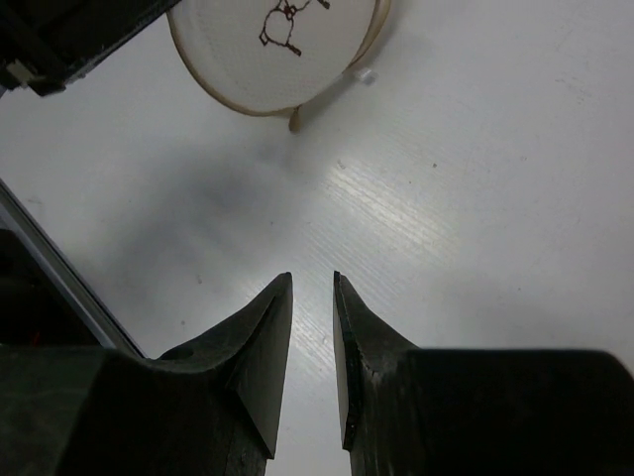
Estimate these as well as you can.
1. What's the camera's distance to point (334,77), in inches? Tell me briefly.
The camera sees point (334,77) at a depth of 12.9 in.
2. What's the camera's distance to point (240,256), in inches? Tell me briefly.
The camera sees point (240,256) at a depth of 13.4 in.
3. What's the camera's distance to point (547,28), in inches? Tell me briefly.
The camera sees point (547,28) at a depth of 11.9 in.
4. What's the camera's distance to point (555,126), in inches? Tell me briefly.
The camera sees point (555,126) at a depth of 11.2 in.
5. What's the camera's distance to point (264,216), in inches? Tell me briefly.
The camera sees point (264,216) at a depth of 13.4 in.
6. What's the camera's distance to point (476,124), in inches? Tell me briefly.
The camera sees point (476,124) at a depth of 11.9 in.
